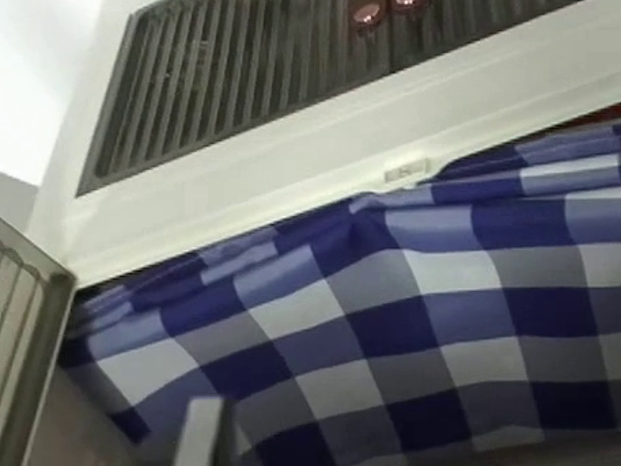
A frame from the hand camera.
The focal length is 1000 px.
distance the point at column 188, row 184 and the folded blue-and-white checked cloth at column 533, row 296
Tell me briefly. Around 0.187 m.
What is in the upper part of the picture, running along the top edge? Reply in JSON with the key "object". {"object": "dark ridged panel in a white frame"}
what depth is the point at column 228, row 3 at
Answer in a sentence. The camera is 0.645 m from the point at column 228, row 3.
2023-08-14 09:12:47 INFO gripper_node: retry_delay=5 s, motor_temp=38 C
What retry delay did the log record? The log recorded a retry delay of 5 s.
please estimate depth for the folded blue-and-white checked cloth at column 533, row 296
Answer in a sentence. I'd say 0.515 m.
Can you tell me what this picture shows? A checked cloth hangs below a white frame that holds a dark ridged panel, seen at a tilted angle.
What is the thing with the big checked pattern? A piece of cloth
